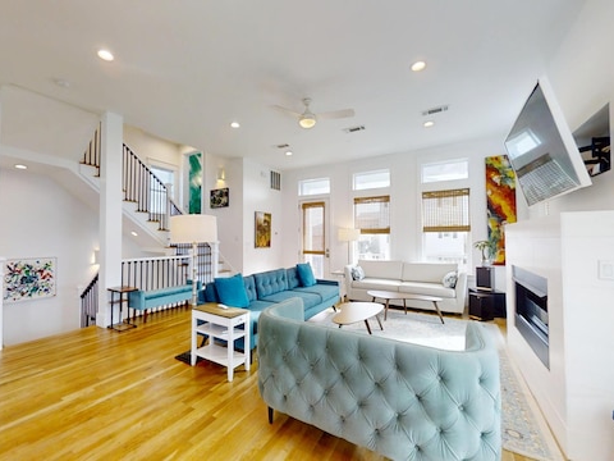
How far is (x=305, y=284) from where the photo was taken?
5259 mm

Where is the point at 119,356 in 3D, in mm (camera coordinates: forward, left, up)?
(3060, 2127, -1420)

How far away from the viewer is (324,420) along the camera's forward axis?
1740 millimetres

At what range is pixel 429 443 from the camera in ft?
4.85

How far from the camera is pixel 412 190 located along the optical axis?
21.0 feet

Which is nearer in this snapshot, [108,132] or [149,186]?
[108,132]

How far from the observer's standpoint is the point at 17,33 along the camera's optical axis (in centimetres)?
239

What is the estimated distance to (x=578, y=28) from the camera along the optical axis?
2.69 metres

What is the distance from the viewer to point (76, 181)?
469 centimetres

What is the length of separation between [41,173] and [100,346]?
3.68m

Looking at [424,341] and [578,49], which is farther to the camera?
[424,341]

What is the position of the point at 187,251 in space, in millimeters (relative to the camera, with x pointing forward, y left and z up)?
(5974, 2611, -456)

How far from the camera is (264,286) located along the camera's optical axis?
4.39m

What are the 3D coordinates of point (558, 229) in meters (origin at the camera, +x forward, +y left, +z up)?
(2.00, -1.60, 0.00)

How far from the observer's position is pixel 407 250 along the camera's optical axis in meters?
6.42

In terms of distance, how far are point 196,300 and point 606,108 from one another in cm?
419

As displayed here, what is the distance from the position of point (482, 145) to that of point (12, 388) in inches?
297

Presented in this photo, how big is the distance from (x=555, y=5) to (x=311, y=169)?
17.6 ft

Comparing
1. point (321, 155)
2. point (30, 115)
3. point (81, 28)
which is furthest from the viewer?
point (321, 155)

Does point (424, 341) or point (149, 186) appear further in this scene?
point (149, 186)

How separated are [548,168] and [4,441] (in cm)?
430

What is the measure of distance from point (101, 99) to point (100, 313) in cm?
303

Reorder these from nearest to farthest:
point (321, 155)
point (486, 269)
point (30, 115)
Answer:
1. point (30, 115)
2. point (486, 269)
3. point (321, 155)
